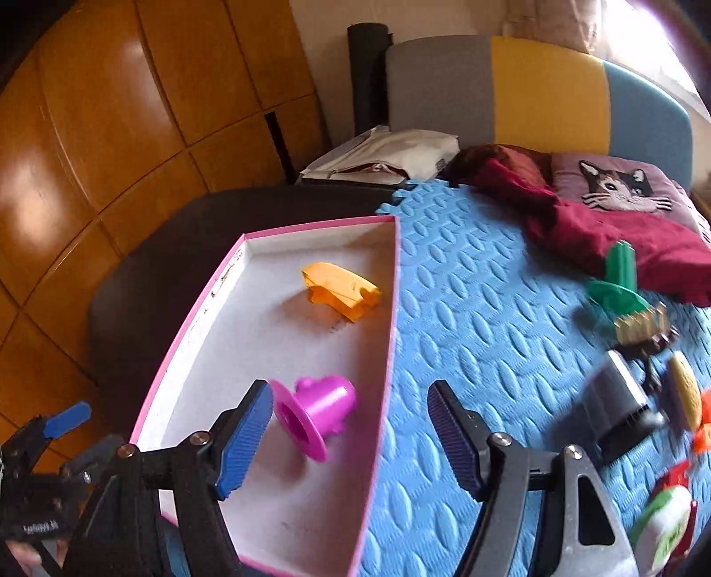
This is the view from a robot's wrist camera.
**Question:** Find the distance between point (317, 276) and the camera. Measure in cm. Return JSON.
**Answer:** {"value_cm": 22.5}

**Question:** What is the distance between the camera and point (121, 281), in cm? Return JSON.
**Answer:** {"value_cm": 49.4}

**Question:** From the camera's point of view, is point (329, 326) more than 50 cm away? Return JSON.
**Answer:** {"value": false}

